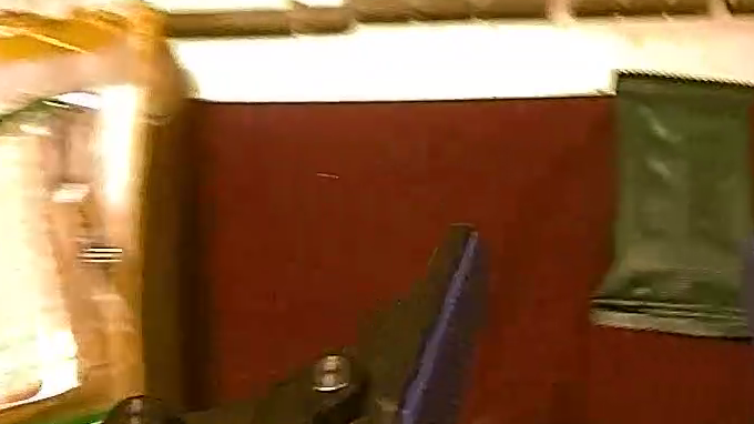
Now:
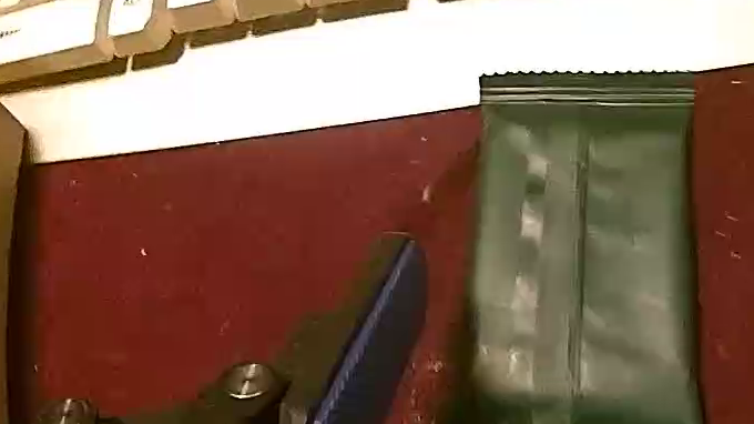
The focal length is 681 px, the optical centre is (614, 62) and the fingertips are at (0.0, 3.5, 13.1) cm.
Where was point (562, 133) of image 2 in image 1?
[673, 114]
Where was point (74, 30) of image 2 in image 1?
out of view
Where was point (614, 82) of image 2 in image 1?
[706, 87]
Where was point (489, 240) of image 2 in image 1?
[626, 179]
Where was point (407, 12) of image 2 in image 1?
[548, 21]
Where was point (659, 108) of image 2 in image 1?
[735, 106]
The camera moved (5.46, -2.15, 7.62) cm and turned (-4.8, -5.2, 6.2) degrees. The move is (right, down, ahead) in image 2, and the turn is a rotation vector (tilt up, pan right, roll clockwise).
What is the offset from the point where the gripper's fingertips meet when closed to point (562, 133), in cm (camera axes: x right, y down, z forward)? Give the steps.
Match in image 1: (673, 114)
Lens distortion: small
With the camera's turn undone = (673, 114) rotated by (4.8, 5.2, -6.2) degrees = (738, 47)
Parallax in x = 738 − 562 = 176 px
Pixels from centre = 738 − 614 = 124 px
Depth = (focal length × move right − pixels from centre × move ahead) / parallax = (681 × 5.46 − 124 × 7.62) / 176 = (3718.26 − 944.88) / 176 = 2773.38 / 176 = 15.8 cm
Right of the camera = (x − centre x) × depth / focal length = (562 − 614) × 15.8 / 681 = -1.2 cm
Down from the camera = (y − centre y) × depth / focal length = (133 − 62) × 15.8 / 681 = 1.6 cm
From the fingertips = (right, down, depth) − fingertips = (-1.2, 1.6, 15.8) − (0.0, 3.5, 13.1) = (-1.2, -1.9, 2.7) cm
Is that point where the fingertips would close? no
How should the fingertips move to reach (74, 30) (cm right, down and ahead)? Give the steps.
Match in image 1: out of view, so can't triangulate
Estimated depth ≈ 16.7 cm
Right of the camera ≈ -17.2 cm
Down from the camera ≈ -1.0 cm
From the fingertips = (right, down, depth) − fingertips = (-17.2, -1.0, 16.7) − (0.0, 3.5, 13.1) = (-17.2, -4.5, 3.6) cm
Is that point where the fingertips would close? no
